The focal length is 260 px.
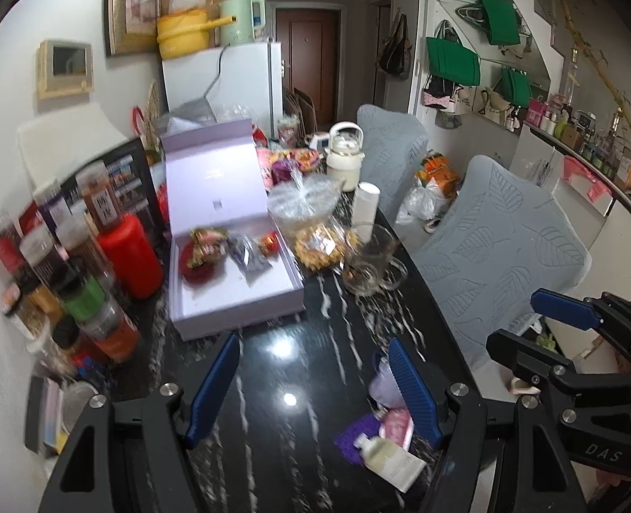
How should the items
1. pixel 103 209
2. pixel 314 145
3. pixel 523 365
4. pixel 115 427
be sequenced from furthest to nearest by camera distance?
1. pixel 314 145
2. pixel 103 209
3. pixel 523 365
4. pixel 115 427

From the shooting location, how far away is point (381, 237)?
45.3 cm

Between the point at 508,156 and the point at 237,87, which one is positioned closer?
the point at 237,87

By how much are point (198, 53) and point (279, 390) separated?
1184mm

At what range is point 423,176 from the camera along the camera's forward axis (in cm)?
192.0

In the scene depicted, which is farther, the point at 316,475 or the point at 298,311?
the point at 298,311

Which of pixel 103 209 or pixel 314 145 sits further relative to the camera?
pixel 314 145

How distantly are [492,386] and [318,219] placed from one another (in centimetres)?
121.4

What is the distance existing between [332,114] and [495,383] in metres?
4.031

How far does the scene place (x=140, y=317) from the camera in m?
0.417

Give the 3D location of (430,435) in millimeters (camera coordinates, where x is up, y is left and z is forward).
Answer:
(-55, -36, 62)

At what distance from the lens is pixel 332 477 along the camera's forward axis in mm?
251

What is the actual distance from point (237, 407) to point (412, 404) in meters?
0.324

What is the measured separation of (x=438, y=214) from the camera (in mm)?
1855

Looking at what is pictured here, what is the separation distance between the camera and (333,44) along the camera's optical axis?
9.645ft

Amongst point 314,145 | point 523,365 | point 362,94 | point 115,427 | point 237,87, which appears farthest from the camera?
point 362,94

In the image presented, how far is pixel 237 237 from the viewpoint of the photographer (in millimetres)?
521

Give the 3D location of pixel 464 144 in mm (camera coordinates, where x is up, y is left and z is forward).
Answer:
(1025, -1340, 1956)

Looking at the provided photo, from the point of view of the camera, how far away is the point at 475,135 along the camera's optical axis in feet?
5.977

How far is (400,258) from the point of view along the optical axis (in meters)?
0.559

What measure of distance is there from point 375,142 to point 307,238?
1.911 feet

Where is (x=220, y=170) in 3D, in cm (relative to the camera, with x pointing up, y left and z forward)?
(20.0, 21.7, 55.7)

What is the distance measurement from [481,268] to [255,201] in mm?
572
